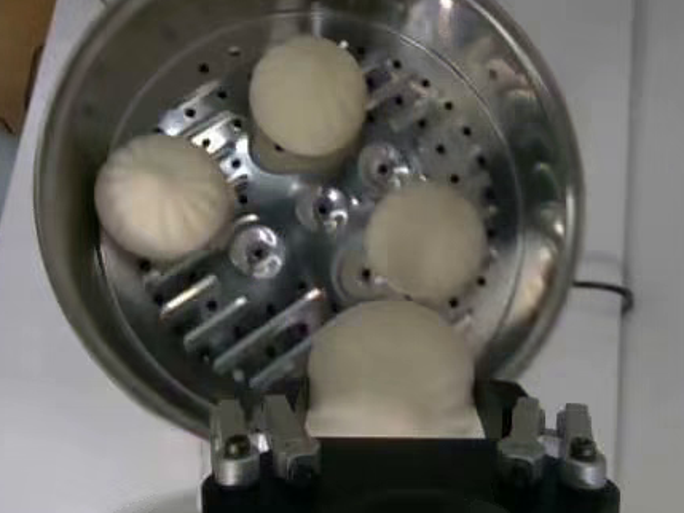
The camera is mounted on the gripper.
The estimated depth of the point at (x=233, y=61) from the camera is 14.4in.
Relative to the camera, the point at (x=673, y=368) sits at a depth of 17.2in.
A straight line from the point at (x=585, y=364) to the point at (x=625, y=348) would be 1.8in long.
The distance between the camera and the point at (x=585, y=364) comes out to 19.8in.
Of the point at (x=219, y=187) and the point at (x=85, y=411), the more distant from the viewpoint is the point at (x=85, y=411).
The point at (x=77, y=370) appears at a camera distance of 18.3in.
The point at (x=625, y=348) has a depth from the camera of 20.1in.
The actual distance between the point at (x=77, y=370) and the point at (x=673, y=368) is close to 20.3in.
